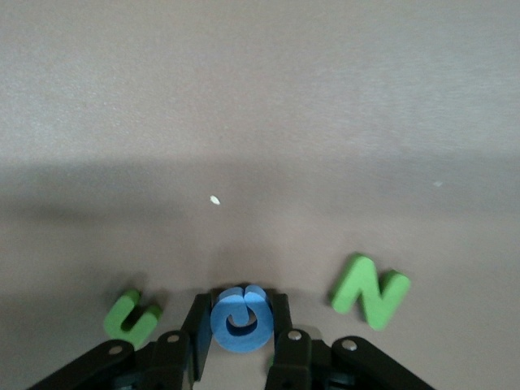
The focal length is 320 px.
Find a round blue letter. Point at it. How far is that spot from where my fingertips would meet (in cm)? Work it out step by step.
Where the fingertips would meet: pixel (241, 310), depth ≈ 16.4 cm
Round blue letter: pixel (244, 342), depth ≈ 14.7 cm
Forward = object depth - fingertip depth = 14.7 - 16.4 = -1.7 cm
Right of the fingertips ≈ 0.3 cm
Down from the fingertips ≈ 0.9 cm
Straight-line distance = √(forward² + right² + down²) = √((-1.7)² + 0.3² + 0.9²) = 1.9 cm
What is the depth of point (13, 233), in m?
0.159
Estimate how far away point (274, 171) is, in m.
0.153
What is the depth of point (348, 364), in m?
0.100
